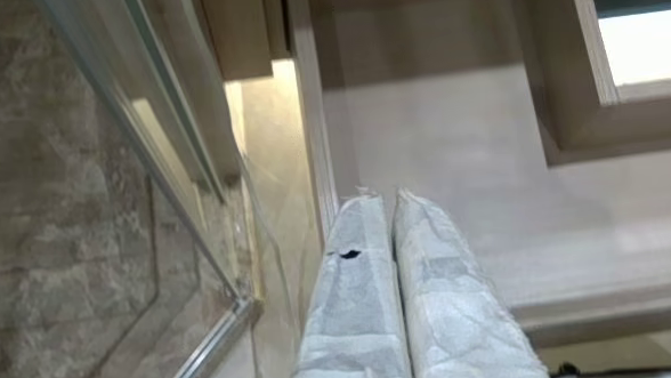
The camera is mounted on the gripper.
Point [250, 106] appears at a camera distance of 110.4 cm.
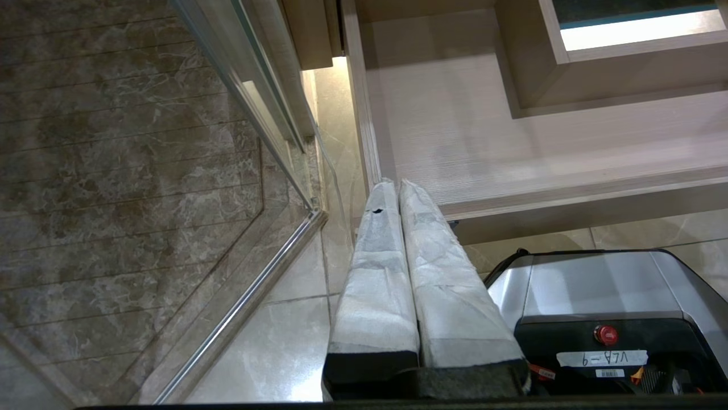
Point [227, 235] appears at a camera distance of 79.4 cm.
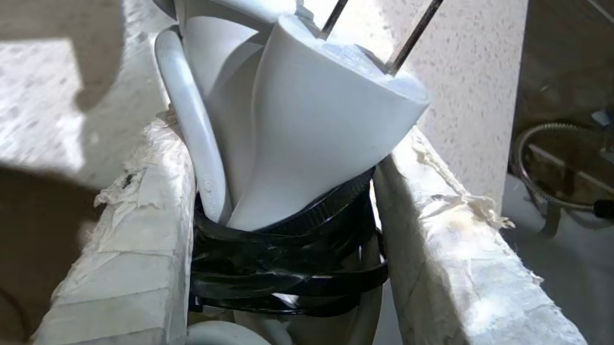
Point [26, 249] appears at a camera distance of 69.2 cm.
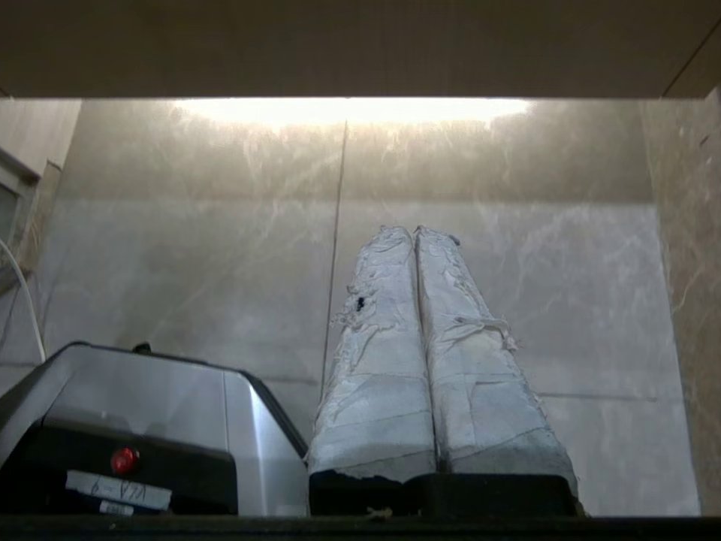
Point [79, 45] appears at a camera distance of 66.0 cm.
